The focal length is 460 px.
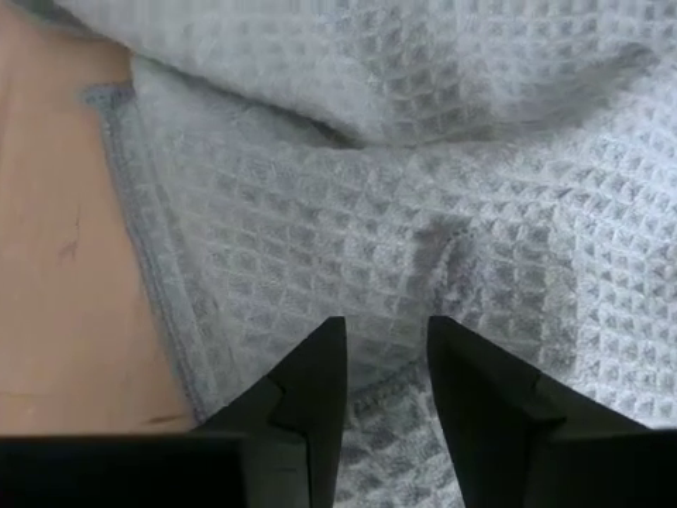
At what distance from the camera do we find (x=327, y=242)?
0.434ft

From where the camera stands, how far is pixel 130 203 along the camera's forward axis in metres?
0.147

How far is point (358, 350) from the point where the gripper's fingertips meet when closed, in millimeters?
27

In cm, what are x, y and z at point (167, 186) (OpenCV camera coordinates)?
(-5.4, -2.1, 14.4)

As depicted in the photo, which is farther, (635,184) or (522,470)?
(635,184)

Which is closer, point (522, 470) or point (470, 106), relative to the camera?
point (522, 470)

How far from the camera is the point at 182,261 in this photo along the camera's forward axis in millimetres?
143

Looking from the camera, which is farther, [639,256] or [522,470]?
[639,256]

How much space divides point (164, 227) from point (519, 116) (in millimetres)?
119

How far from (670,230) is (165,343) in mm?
164

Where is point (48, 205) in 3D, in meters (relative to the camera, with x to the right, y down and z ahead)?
(-0.095, -0.016, 0.150)

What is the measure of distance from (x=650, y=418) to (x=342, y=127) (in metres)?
0.129

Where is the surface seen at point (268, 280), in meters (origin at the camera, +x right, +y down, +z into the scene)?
(-0.021, 0.008, 0.136)

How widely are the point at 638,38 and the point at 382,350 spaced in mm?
133

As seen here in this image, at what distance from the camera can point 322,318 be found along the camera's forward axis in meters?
0.134

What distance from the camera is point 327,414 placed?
0.073 m

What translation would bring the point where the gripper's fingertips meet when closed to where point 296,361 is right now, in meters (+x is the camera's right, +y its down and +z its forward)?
(-0.019, 0.000, -0.030)

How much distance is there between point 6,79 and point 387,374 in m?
0.161

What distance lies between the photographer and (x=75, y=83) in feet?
0.505

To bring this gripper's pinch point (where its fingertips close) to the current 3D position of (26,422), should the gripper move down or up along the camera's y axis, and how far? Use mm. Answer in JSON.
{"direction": "down", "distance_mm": 33}

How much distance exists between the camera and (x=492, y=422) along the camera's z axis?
0.069m

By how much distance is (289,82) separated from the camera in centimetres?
14.5

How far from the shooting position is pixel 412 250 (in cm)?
13.1

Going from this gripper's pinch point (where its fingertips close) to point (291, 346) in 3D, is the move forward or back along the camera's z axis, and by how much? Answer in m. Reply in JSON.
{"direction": "forward", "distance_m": 0.025}

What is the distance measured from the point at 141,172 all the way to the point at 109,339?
54mm
